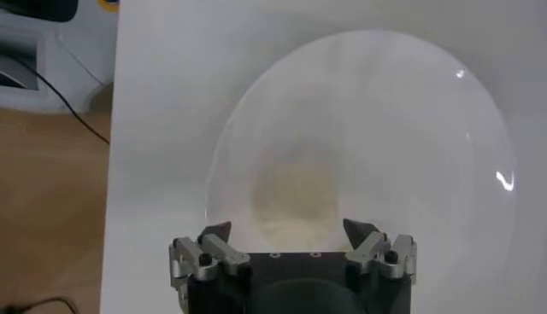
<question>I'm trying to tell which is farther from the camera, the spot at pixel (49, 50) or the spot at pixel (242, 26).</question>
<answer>the spot at pixel (49, 50)</answer>
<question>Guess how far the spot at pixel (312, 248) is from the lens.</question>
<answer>0.276 meters</answer>
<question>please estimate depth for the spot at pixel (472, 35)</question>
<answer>0.290 meters</answer>
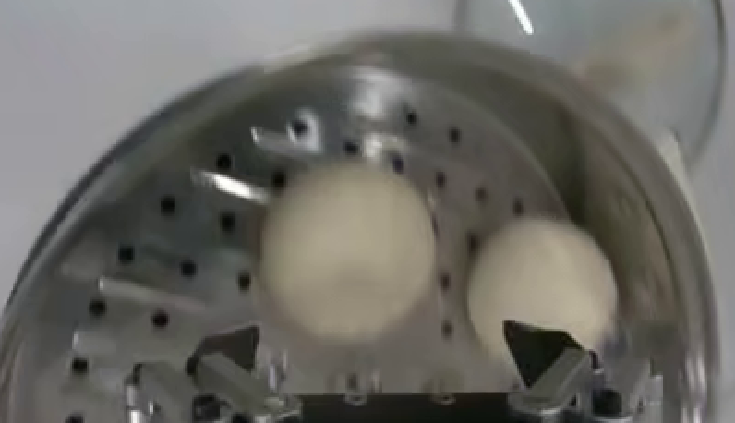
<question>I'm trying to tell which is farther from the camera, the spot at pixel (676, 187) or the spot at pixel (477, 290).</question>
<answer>the spot at pixel (477, 290)</answer>
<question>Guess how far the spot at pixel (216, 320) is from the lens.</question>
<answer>0.254 meters</answer>
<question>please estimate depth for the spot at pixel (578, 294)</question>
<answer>0.278 meters</answer>
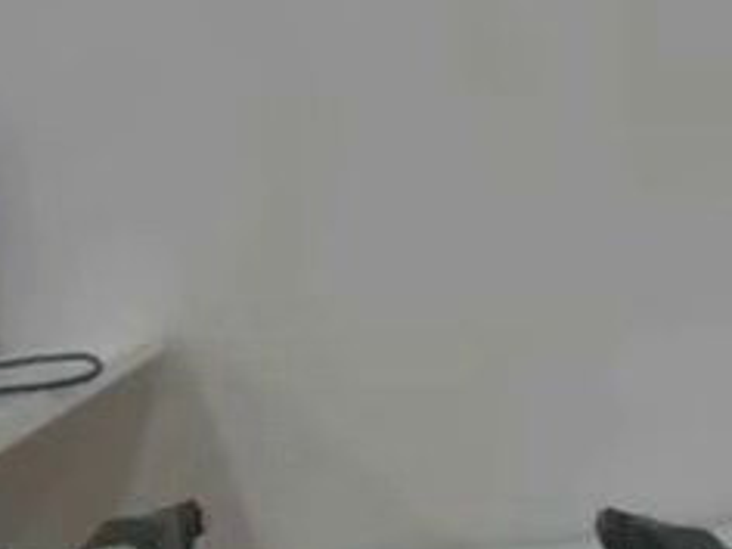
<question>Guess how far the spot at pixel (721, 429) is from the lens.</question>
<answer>0.727 meters</answer>
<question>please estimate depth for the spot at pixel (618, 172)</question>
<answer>0.722 meters</answer>
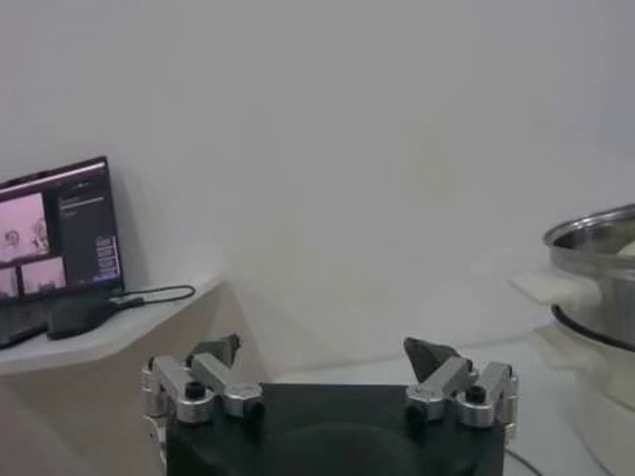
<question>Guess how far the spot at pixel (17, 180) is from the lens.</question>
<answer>0.829 meters</answer>
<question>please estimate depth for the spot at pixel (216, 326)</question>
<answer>0.805 meters</answer>
